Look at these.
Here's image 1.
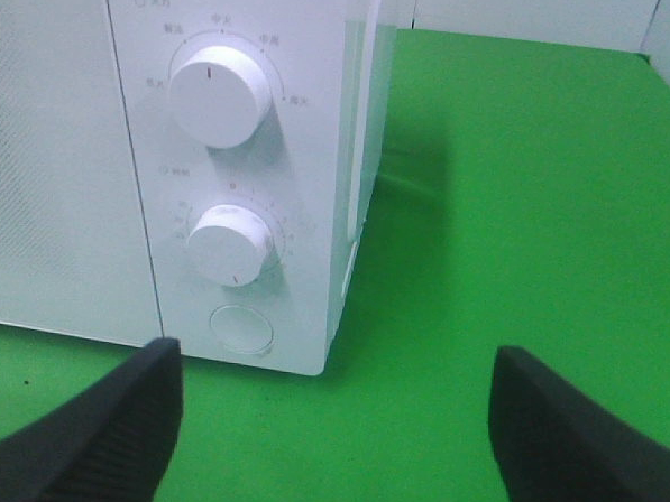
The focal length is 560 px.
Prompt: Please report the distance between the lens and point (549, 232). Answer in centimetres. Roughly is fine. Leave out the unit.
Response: 47

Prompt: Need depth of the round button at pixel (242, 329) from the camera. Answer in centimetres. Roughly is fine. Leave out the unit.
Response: 30

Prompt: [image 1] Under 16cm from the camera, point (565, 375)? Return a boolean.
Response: False

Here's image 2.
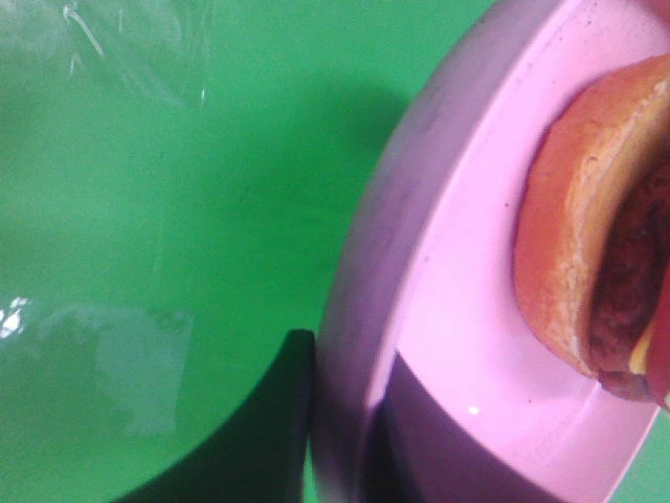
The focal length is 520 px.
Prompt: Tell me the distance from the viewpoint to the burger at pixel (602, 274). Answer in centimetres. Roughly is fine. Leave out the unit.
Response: 14

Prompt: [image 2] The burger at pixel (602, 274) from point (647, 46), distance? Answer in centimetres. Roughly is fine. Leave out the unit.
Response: 7

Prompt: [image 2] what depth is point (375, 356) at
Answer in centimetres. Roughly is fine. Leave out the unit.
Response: 9

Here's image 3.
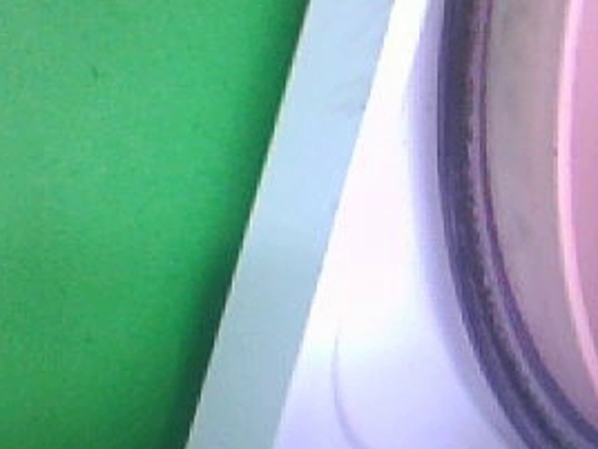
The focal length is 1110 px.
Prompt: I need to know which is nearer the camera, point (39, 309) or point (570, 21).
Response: point (570, 21)

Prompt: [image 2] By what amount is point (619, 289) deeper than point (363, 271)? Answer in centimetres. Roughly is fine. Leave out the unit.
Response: 5

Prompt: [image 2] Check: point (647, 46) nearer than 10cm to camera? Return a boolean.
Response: False

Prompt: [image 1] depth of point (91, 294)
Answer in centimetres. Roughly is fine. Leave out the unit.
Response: 31

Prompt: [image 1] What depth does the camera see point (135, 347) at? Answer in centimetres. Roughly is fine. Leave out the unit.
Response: 34

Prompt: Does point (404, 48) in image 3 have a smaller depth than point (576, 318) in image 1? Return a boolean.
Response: True

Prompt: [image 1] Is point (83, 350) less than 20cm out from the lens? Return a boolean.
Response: False

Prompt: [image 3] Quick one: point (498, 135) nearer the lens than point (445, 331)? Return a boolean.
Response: True

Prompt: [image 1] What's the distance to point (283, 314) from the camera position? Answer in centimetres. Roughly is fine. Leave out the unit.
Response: 29

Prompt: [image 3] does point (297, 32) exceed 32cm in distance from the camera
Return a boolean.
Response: False

